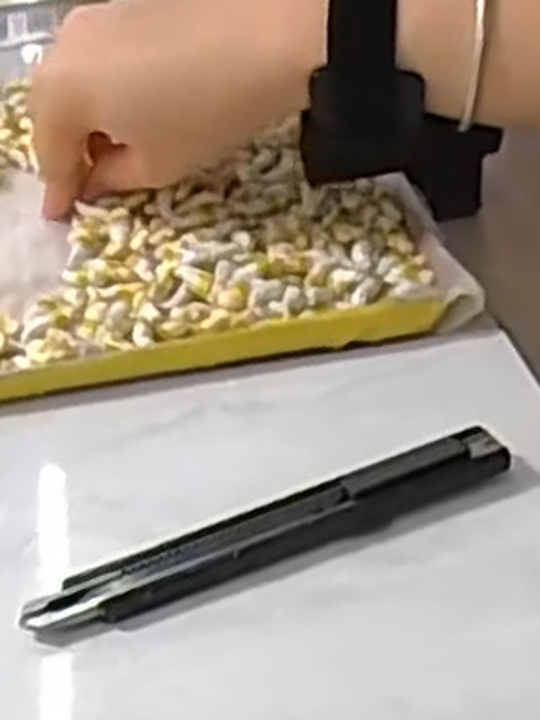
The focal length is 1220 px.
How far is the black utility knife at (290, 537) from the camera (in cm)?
31.3
